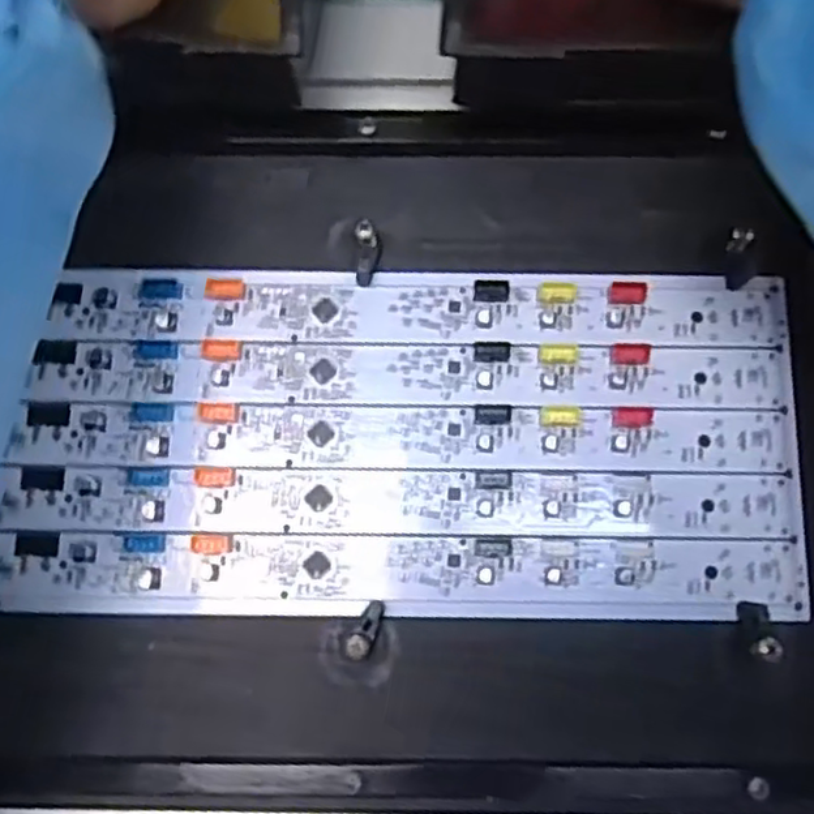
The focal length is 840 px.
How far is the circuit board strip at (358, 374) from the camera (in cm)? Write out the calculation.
Edges: (33, 369), (778, 379)
Real size ≈ 26.0 cm
Apparent size = √((778 − 33)² + (379 − 369)²) = 745 px
Distance = focal length × real size / apparent size = 840 × 26.0 / 745 = 29.3 cm
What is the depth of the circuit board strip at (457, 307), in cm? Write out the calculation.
Edges: (53, 303), (773, 312)
Real size ≈ 25.6 cm
Apparent size = √((773 − 53)² + (312 − 303)²) = 720 px
Distance = focal length × real size / apparent size = 840 × 25.6 / 720 = 29.9 cm
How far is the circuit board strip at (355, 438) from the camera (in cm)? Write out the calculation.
Edges: (19, 433), (795, 443)
Real size ≈ 26.6 cm
Apparent size = √((795 − 19)² + (443 − 433)²) = 776 px
Distance = focal length × real size / apparent size = 840 × 26.6 / 776 = 28.8 cm
